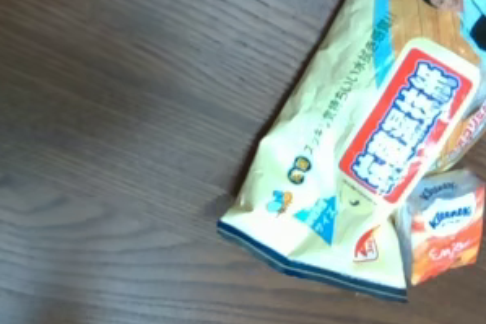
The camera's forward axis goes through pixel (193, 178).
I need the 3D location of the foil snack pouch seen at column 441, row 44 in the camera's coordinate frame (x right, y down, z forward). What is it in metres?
[0.152, -0.082, 0.322]
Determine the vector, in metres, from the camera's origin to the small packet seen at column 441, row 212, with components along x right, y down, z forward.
[0.162, 0.022, 0.343]
